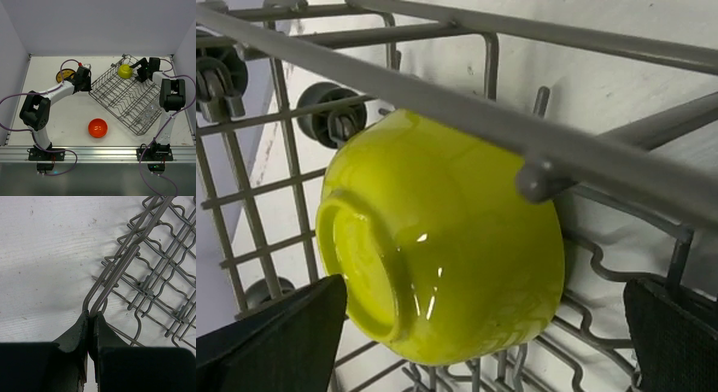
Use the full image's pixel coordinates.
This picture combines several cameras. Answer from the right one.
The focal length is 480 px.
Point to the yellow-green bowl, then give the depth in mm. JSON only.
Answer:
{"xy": [441, 242], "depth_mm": 141}

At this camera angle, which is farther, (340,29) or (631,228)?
(340,29)

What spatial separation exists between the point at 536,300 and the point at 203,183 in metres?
0.132

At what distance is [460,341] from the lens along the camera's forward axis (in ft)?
0.499

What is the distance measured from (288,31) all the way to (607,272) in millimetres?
248

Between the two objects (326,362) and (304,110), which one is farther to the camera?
(304,110)

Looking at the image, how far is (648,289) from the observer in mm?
122

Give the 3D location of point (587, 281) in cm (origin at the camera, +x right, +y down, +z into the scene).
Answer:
(4.6, 3.0, 16.5)

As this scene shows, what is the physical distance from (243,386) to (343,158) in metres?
0.093

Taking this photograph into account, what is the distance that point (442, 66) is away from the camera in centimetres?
19.0

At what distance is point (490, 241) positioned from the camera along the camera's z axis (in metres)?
0.144

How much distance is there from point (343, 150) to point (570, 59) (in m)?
0.084

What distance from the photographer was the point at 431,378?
291 mm

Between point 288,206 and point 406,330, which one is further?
point 288,206

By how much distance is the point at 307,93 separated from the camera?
22.0cm

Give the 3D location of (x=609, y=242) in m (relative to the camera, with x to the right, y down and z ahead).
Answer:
(0.050, 0.015, 0.151)

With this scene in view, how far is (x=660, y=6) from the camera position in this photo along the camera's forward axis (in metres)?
0.116

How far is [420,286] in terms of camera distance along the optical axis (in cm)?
14.5
